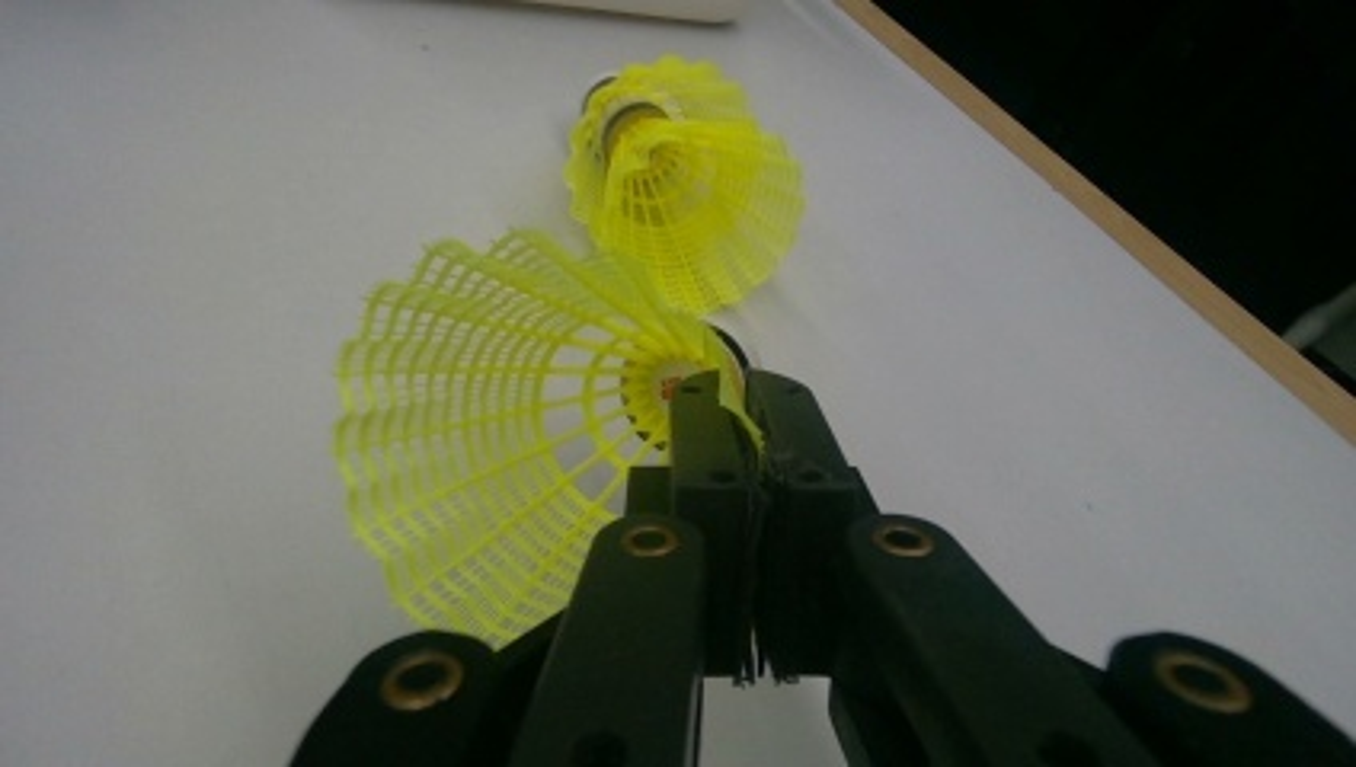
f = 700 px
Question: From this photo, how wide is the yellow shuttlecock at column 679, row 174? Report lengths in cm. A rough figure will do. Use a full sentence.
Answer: For the yellow shuttlecock at column 679, row 174, the width is 6 centimeters.

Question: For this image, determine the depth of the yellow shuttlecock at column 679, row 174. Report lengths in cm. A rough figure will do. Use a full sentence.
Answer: Seen from the camera, the yellow shuttlecock at column 679, row 174 lies at a depth of 23 centimeters.

